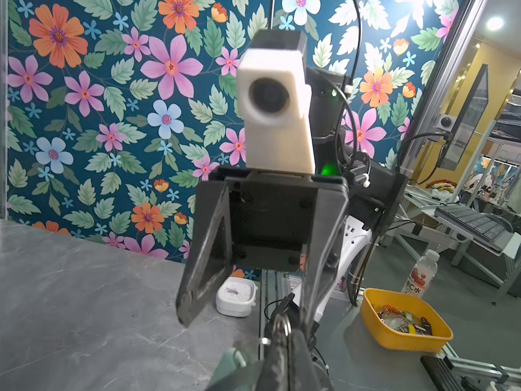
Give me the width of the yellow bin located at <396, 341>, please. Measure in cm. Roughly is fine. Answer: Something like 26 cm.
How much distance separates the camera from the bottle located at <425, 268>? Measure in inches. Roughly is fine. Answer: Depth: 34 in.
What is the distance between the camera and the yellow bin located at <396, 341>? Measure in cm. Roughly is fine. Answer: Roughly 66 cm from the viewpoint.
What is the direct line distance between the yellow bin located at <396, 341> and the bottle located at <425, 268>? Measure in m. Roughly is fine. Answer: Around 0.30 m.
